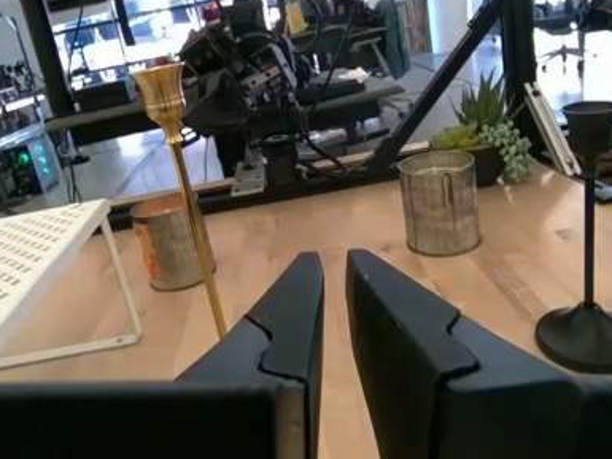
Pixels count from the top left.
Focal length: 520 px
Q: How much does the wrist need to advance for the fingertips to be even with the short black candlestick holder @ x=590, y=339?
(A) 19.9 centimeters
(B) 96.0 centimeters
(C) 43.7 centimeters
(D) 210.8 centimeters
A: (A) 19.9 centimeters
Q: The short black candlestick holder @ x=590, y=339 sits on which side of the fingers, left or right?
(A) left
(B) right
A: (B) right
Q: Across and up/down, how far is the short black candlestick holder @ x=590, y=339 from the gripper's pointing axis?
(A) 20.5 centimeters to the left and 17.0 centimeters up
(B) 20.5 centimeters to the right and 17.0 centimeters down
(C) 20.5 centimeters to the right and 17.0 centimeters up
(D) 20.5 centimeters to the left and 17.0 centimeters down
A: (B) 20.5 centimeters to the right and 17.0 centimeters down
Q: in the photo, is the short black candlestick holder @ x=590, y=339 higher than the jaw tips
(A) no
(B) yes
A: (A) no
